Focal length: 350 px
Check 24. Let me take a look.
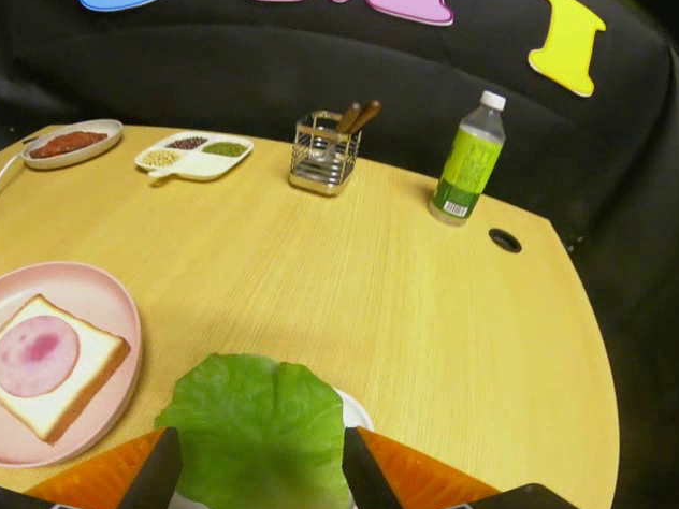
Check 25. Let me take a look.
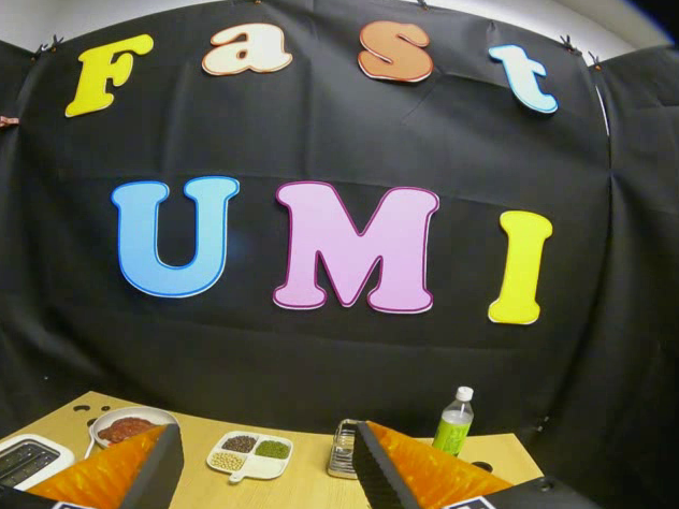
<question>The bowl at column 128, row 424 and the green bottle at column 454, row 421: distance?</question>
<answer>26.5 inches</answer>
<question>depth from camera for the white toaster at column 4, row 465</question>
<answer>7.7 inches</answer>
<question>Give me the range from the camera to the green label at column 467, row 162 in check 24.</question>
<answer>16.8 inches</answer>
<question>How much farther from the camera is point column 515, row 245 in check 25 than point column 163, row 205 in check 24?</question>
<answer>15.2 inches</answer>
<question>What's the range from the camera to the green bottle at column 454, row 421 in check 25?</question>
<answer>21.5 inches</answer>
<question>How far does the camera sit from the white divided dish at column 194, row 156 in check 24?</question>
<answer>19.0 inches</answer>
